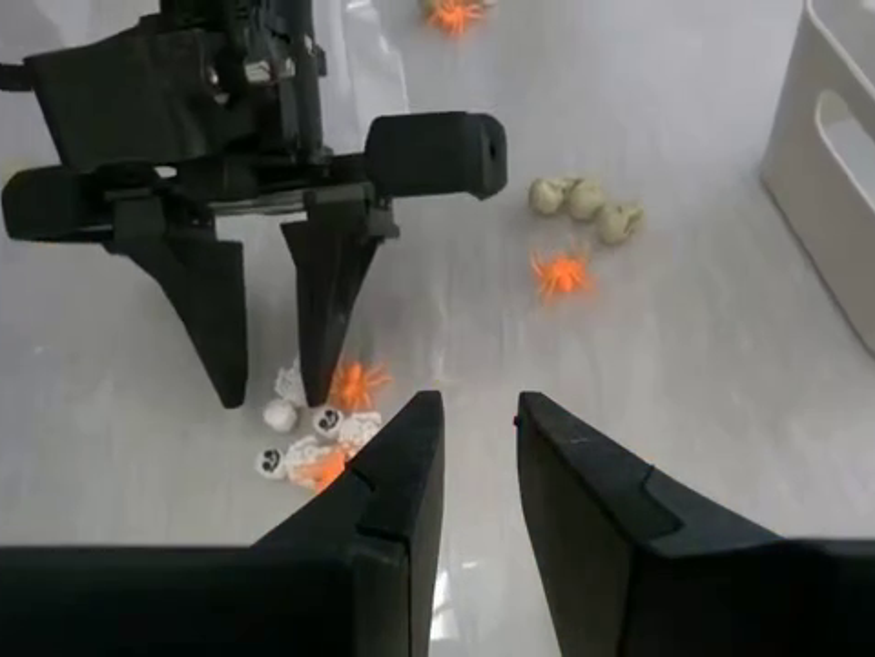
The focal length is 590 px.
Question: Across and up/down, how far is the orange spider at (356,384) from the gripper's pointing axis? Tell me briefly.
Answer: It's 4.4 centimeters to the left and 5.3 centimeters down.

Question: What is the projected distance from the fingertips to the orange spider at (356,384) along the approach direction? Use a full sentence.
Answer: Only counting the approach direction, the orange spider at (356,384) is forward of the fingertip plane by 12.6 centimeters.

